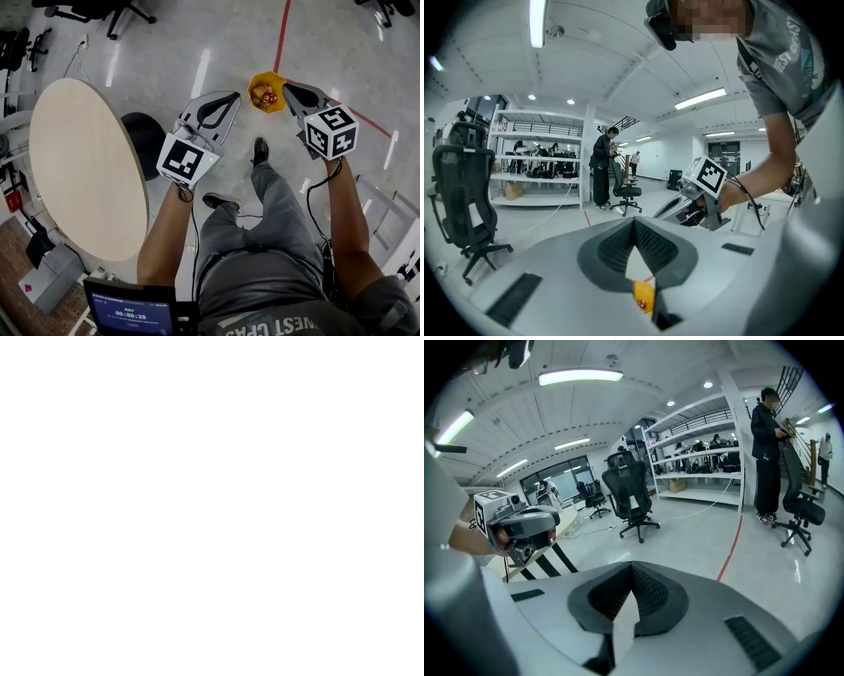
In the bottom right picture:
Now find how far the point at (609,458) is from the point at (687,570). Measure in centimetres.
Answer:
145.7 centimetres.
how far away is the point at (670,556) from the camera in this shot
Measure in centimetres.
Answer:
104.9 centimetres.
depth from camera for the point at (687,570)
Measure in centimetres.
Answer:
81.2 centimetres.
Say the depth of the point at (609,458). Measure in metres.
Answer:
1.038 metres.
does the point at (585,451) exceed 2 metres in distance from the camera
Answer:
Yes.
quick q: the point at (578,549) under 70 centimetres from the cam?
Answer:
No.
